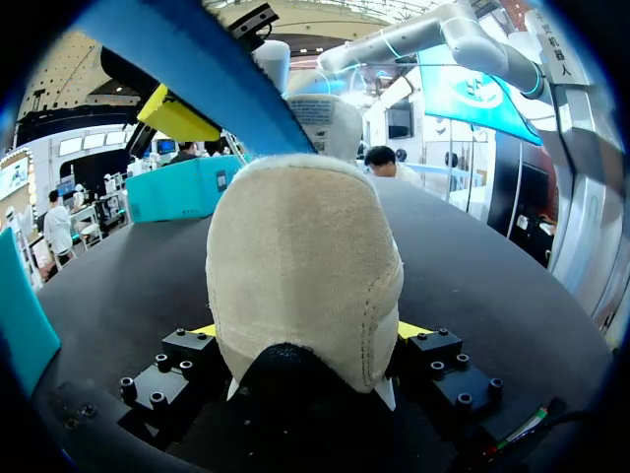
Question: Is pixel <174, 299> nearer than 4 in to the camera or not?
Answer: No.

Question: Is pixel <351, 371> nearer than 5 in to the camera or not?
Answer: Yes.

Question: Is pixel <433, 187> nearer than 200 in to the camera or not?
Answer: Yes.

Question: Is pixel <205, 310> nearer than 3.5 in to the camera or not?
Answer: No.

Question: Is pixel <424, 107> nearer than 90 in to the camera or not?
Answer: Yes.

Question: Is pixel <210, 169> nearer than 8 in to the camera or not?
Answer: No.

